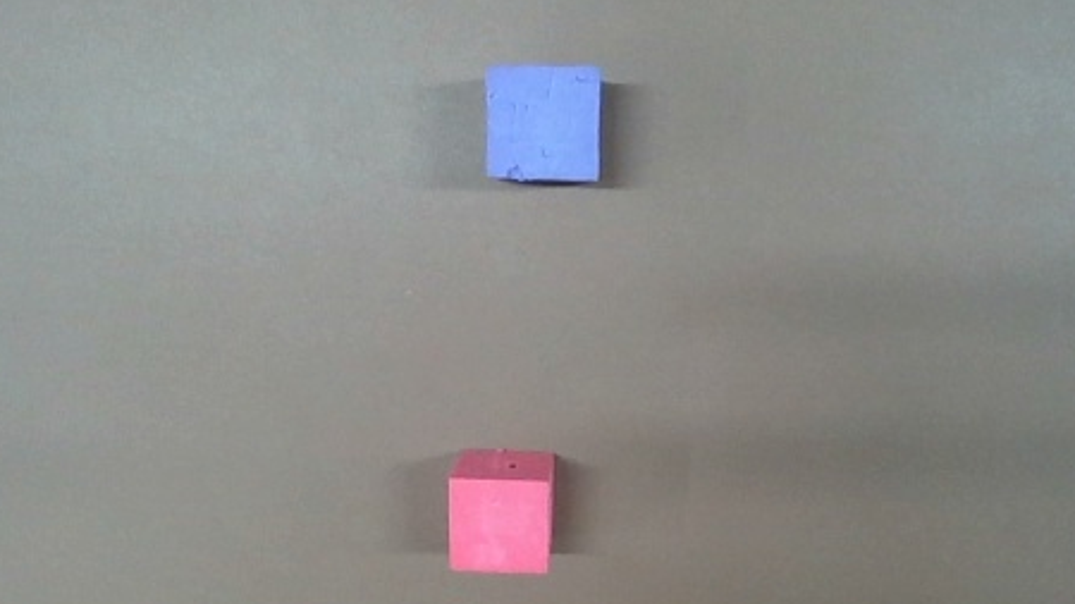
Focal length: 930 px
Input: Guess how far the purple block at (543, 106) is from the lens. Give it in centimeters. Leave out the unit.
Output: 49.5
Input: If I'm looking through this camera, how far away is the pinkish-red block at (500, 488), in centimeters? Leave out the unit.
Output: 54.8
Input: Does the purple block at (543, 106) stretch wider than 3 centimetres? Answer yes or no.
Output: yes
Input: Quick check: how far is the pinkish-red block at (500, 488) from the purple block at (543, 106), in centimeters? Leave out the unit.
Output: 21.6
Input: How wide does the pinkish-red block at (500, 488) measure, in centimeters? Leave out the unit.
Output: 6.0
